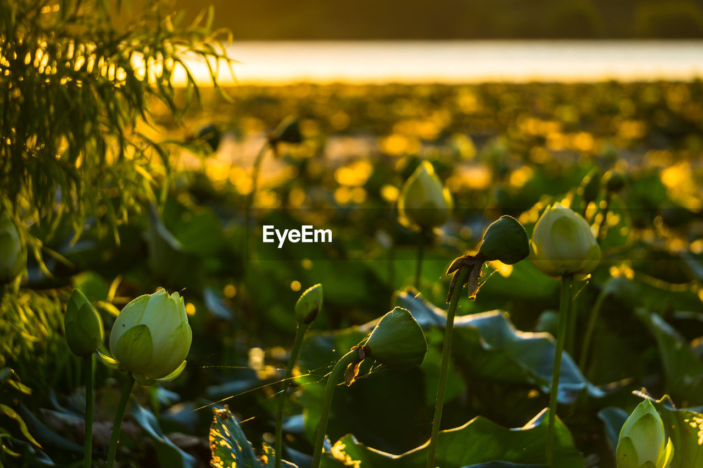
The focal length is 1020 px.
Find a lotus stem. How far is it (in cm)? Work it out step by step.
Pixel: (558, 363)
Edge pixels: (547, 464), (568, 275)
Size in pixels = √((568 - 547)² + (464 - 275)²) = 190 px
Actual size ≈ 22.0 cm
Distance = focal length × actual size / size in pixels = 1020 × 22.0 / 190 = 118.1 cm
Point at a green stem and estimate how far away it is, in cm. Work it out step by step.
Pixel: (445, 363)
Edge pixels: (428, 467), (464, 266)
Size in pixels = √((464 - 428)² + (467 - 266)²) = 204 px
Actual size ≈ 21.3 cm
Distance = focal length × actual size / size in pixels = 1020 × 21.3 / 204 = 106.5 cm
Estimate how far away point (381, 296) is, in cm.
189.7
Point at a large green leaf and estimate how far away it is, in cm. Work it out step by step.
Pixel: (502, 349)
Edge pixels: (396, 300), (602, 395)
Size in pixels = √((602 - 396)² + (395 - 300)²) = 227 px
Actual size ≈ 31.8 cm
Distance = focal length × actual size / size in pixels = 1020 × 31.8 / 227 = 142.9 cm
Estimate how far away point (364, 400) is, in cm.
139.5
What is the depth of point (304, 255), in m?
2.002
